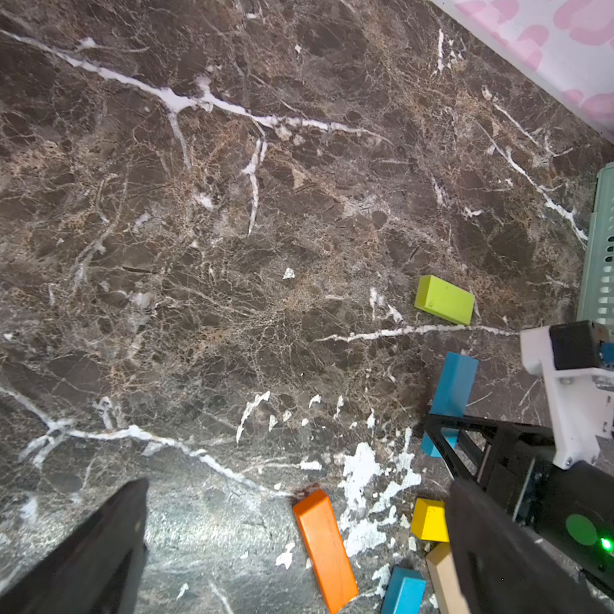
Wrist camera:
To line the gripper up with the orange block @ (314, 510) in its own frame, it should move 13 mm to the right and 176 mm down.
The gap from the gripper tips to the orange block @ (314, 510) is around 212 mm.
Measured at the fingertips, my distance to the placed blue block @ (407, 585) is 308 mm.
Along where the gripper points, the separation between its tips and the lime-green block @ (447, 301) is 234 mm.
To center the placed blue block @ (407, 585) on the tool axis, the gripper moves 100 mm to the right and 269 mm down.
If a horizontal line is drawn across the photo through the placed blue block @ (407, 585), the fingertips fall above it.
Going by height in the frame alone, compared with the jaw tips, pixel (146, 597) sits lower.
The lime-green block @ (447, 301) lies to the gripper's right.
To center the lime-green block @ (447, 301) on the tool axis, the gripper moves 144 mm to the right and 56 mm down.
